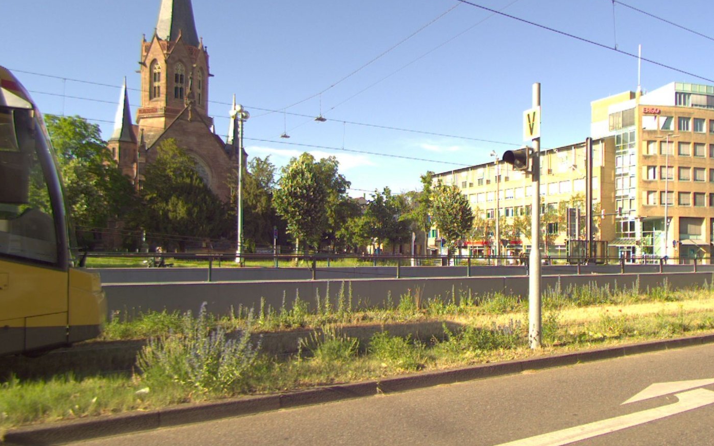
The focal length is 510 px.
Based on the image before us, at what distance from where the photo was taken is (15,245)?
21.2ft

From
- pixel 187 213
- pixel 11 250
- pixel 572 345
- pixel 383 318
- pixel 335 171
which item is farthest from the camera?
pixel 335 171

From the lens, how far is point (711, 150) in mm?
73742

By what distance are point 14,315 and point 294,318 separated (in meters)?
4.32

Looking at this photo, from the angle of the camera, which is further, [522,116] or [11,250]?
[522,116]

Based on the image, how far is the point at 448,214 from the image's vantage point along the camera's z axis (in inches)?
1676

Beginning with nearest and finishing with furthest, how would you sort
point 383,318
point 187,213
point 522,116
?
point 522,116
point 383,318
point 187,213

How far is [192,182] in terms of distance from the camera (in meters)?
66.1

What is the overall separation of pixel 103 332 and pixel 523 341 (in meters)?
6.04

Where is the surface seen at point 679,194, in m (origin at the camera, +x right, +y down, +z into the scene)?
(47.24, -4.02, 72.07)

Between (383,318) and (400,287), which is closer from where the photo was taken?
(383,318)

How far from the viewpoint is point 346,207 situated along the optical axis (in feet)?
230

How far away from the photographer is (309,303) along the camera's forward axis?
32.0ft

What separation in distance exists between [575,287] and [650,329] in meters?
5.42

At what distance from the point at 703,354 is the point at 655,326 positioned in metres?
1.11

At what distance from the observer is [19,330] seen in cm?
505

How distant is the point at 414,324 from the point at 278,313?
232 cm

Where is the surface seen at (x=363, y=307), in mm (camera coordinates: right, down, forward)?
(130, 1652, 10275)

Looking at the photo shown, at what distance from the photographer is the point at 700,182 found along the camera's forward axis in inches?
2865

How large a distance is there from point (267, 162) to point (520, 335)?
67.3 meters

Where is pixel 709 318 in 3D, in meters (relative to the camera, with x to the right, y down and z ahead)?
(6.67, 1.73, 9.21)

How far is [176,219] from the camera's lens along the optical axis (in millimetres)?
63264

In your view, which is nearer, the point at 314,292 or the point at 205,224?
the point at 314,292
